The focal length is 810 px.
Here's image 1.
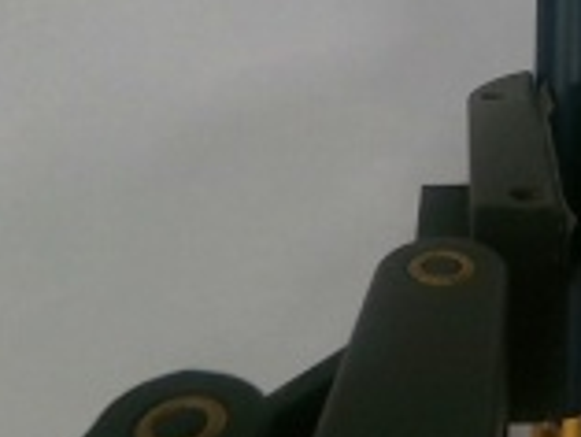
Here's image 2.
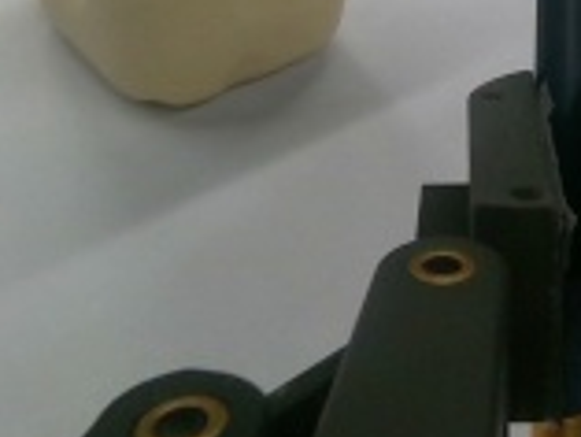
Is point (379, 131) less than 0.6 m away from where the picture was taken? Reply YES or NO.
YES
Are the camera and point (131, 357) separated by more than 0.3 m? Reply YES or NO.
NO
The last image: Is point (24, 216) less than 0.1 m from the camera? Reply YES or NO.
NO
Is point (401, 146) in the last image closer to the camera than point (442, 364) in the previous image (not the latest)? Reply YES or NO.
NO
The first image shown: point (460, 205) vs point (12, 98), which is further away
Point (12, 98)
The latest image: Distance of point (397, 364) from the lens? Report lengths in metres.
0.063 m
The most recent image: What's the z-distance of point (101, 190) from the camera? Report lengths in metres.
0.248 m
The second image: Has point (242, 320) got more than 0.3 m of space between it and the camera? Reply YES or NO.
NO
